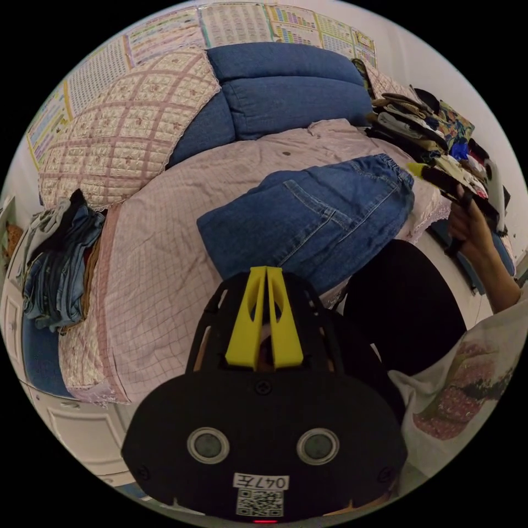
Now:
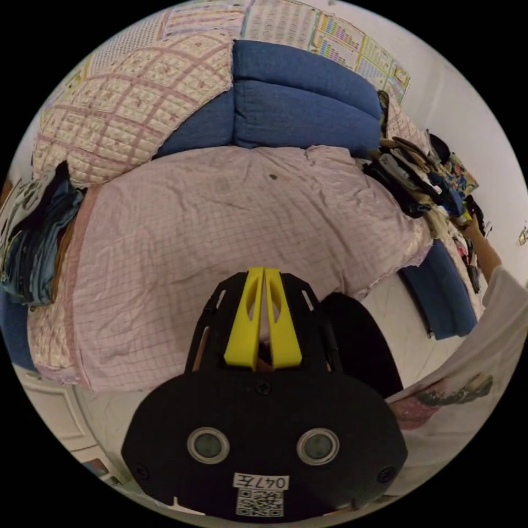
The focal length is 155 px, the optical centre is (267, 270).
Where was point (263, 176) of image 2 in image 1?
[277, 155]
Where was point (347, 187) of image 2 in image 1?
[358, 150]
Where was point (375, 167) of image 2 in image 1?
[376, 129]
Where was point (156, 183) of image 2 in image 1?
[176, 185]
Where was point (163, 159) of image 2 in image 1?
[177, 166]
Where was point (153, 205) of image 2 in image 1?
[179, 201]
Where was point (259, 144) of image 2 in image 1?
[262, 133]
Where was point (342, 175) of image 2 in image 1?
[349, 141]
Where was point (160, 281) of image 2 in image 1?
[200, 258]
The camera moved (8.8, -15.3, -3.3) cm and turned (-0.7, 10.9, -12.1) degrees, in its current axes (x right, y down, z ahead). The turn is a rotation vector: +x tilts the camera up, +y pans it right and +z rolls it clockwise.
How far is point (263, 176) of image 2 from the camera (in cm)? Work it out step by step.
In image 1: (277, 155)
Lens distortion: too large to triangulate
Depth ≈ 90.8 cm
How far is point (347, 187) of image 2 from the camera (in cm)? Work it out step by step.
In image 1: (358, 150)
Lens distortion: too large to triangulate
Depth ≈ 105.3 cm
